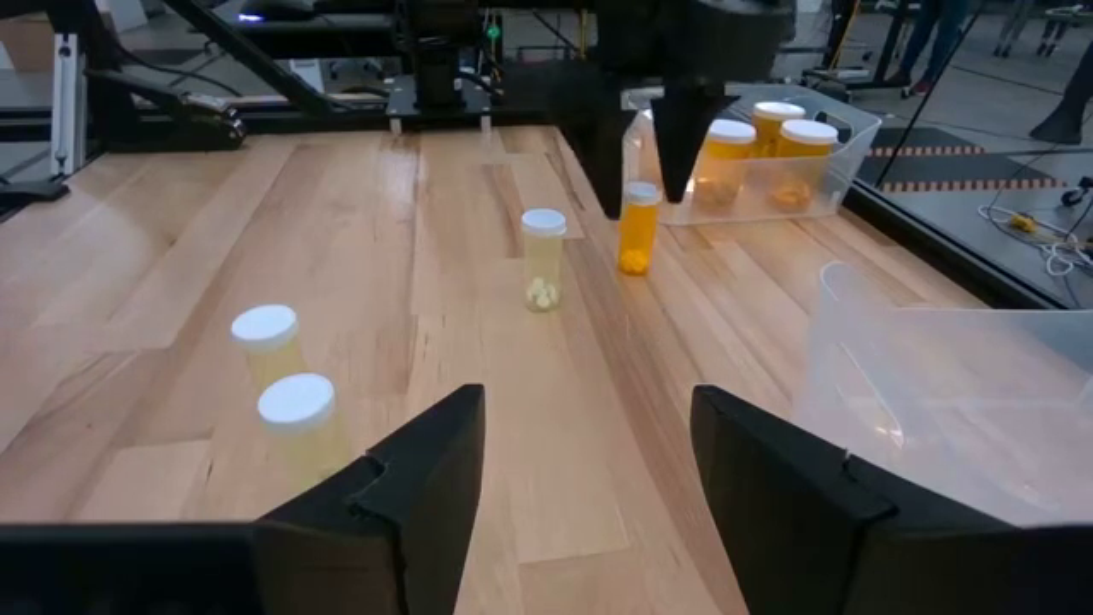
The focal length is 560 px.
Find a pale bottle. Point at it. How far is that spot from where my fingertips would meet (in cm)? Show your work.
Where the fingertips would meet: pixel (598, 404), depth ~ 10.9 cm
Pale bottle: pixel (542, 257), depth ~ 34.5 cm
Forward = object depth - fingertip depth = 34.5 - 10.9 = 23.6 cm
Right of the fingertips ~ -1.2 cm
Down from the fingertips ~ -5.1 cm
Distance = sqrt(forward**2 + right**2 + down**2) = sqrt(23.6**2 + (-1.2)**2 + (-5.1)**2) = 24.2 cm
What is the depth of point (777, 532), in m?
0.07
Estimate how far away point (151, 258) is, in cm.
41.6
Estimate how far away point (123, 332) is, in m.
0.34
